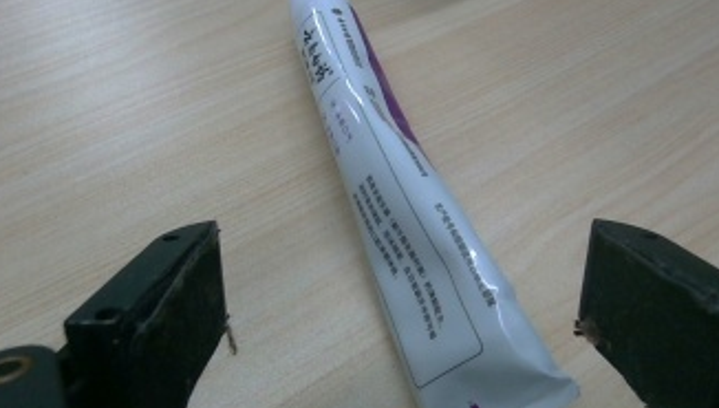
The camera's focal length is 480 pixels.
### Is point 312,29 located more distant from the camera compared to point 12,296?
Yes

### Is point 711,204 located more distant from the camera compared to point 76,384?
Yes

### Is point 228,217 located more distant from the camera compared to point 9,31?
No

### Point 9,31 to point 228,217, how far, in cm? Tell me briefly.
Estimated: 16.5 centimeters.

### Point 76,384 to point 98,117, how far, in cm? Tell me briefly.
16.5 centimeters or so.

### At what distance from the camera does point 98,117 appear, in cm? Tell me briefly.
20.0 centimeters, roughly.

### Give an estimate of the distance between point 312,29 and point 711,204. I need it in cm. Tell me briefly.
approx 16.7 centimeters

